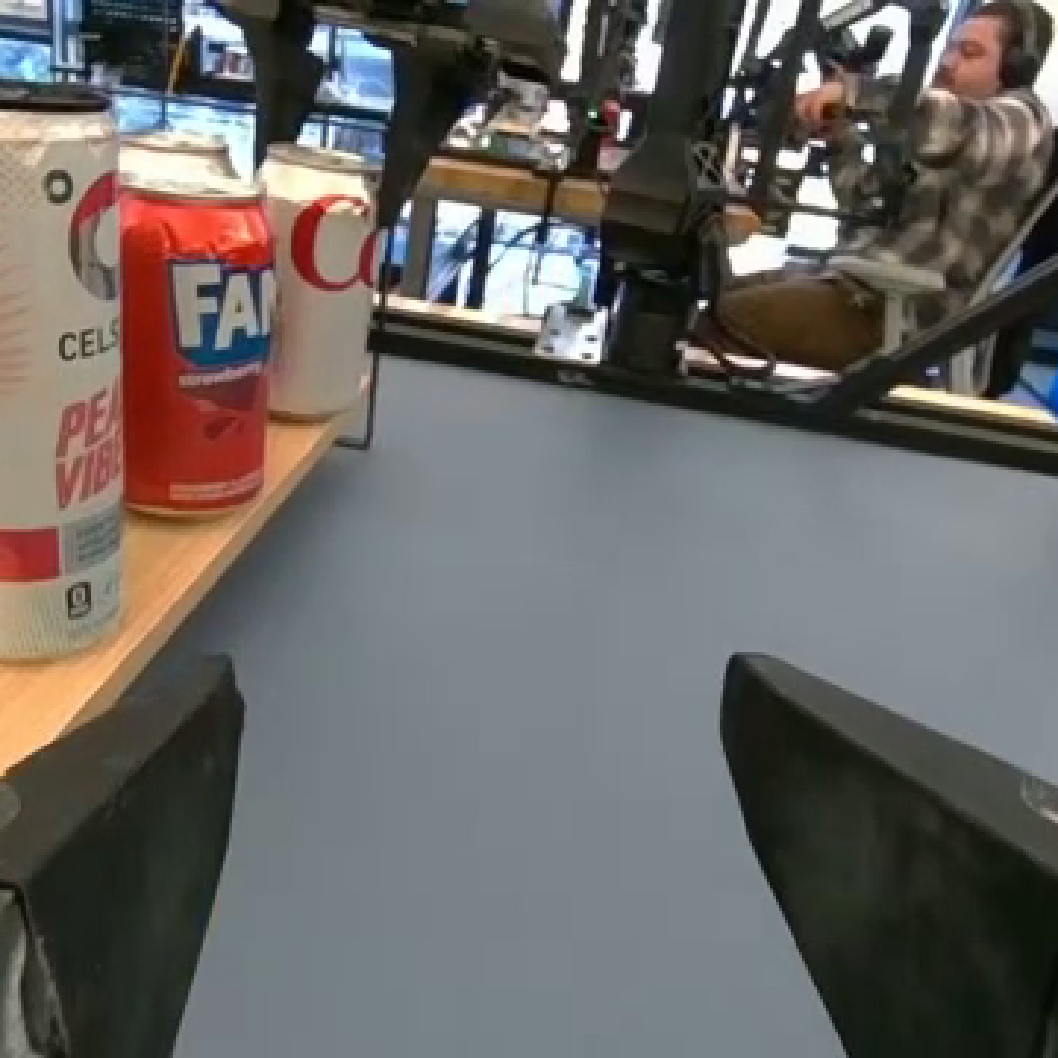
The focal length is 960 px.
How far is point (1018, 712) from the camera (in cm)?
43.0
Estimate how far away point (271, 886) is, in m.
0.29
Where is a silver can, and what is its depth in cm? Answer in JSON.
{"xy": [315, 180], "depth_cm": 43.4}
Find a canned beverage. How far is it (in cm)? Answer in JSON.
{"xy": [198, 248], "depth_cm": 31.9}
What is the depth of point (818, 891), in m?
0.09
